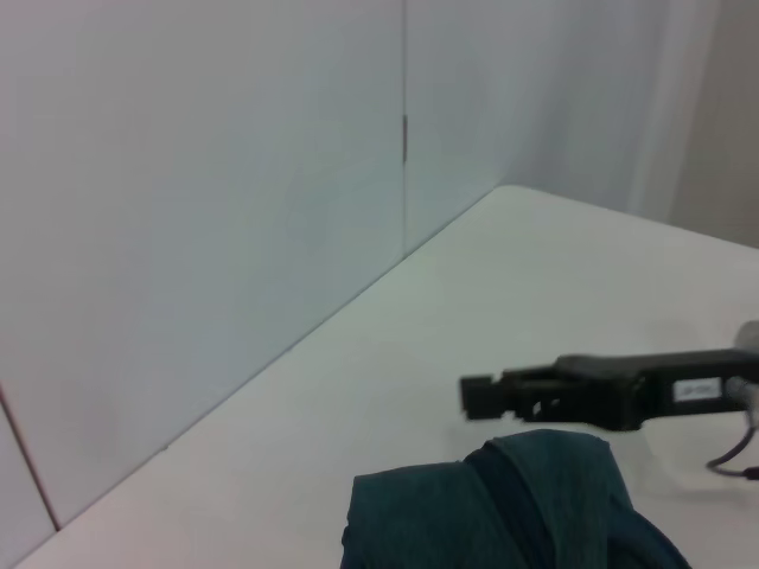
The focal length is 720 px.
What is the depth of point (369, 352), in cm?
59.4
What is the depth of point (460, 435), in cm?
51.9
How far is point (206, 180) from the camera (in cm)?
45.2
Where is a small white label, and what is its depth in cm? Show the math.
Position in the image: (697, 389)
Edge pixels: (672, 392), (719, 387)
Size in pixels = sqrt((719 - 672)^2 + (392 - 387)^2) = 47 px
True size: about 2.4 cm
Distance = focal length * true size / size in pixels = 720 * 2.4 / 47 = 36.8 cm
